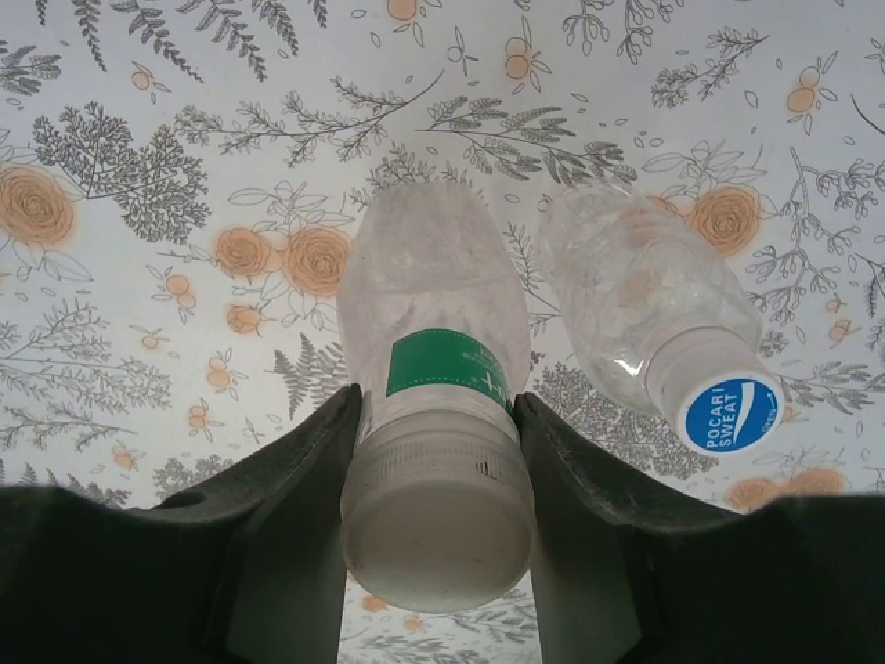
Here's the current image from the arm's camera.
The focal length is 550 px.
If a scanner bar swept this photo starting at its right side, which would it pass over sooner, the blue-and-white cap seen at [730, 415] or the green-and-white label seen at [445, 363]?

the blue-and-white cap

Would it be a mistake to describe the green-and-white label seen at [445, 363] as being to the left of the blue-and-white cap seen at [730, 415] in this photo?

no

